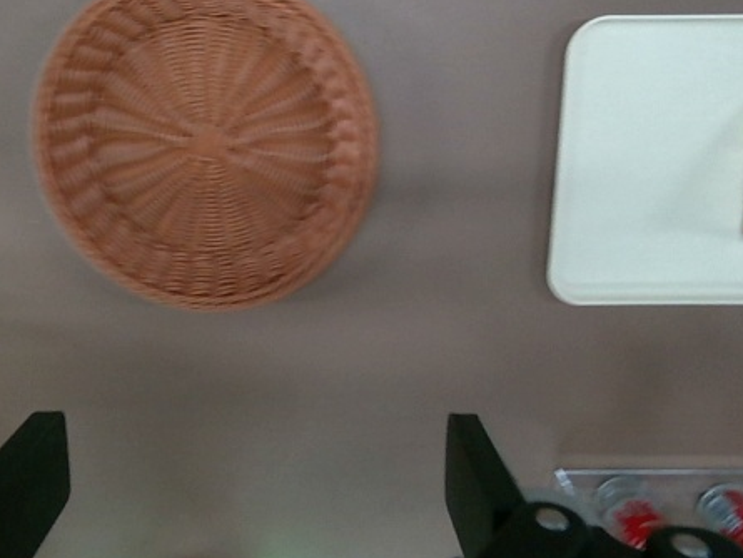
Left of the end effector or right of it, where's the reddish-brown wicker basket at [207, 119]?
Left
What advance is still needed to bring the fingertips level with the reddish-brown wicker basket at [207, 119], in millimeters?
Roughly 435 millimeters
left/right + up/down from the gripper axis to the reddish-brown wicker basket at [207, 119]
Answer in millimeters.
Left by 77 millimeters / up by 68 millimeters
